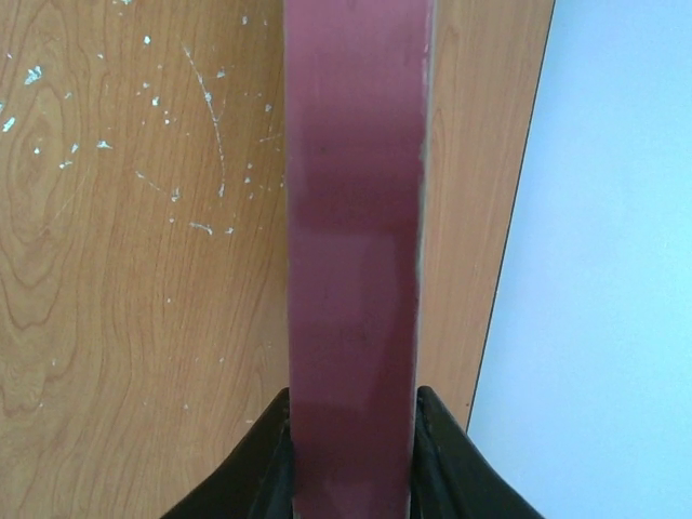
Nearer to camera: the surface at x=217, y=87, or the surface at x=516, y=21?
The surface at x=217, y=87.
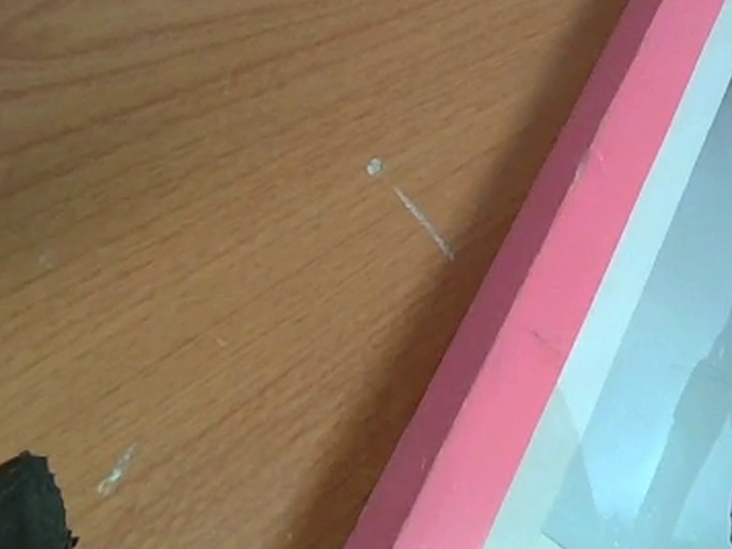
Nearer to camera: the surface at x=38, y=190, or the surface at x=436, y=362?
The surface at x=38, y=190.
